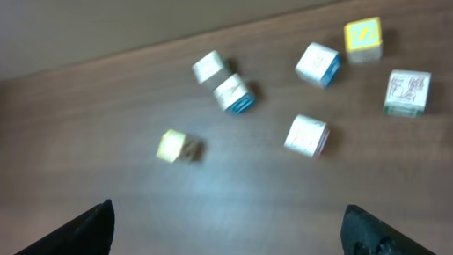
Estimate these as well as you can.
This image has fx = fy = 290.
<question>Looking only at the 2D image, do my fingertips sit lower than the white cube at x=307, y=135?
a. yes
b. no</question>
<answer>a.</answer>
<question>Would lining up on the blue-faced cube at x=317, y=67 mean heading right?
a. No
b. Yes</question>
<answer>b.</answer>
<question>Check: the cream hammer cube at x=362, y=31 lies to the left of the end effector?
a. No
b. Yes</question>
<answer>a.</answer>
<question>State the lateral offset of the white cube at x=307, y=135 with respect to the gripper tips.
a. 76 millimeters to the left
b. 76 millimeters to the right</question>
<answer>b.</answer>
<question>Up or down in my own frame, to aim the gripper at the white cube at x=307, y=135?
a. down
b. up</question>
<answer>a.</answer>
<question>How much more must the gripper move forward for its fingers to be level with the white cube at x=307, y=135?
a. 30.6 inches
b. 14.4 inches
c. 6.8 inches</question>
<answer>c.</answer>
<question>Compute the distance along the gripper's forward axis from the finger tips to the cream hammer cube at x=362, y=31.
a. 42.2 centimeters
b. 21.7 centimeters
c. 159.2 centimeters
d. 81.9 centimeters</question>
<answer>b.</answer>
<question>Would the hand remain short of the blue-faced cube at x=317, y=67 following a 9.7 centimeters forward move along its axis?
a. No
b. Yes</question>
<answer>b.</answer>
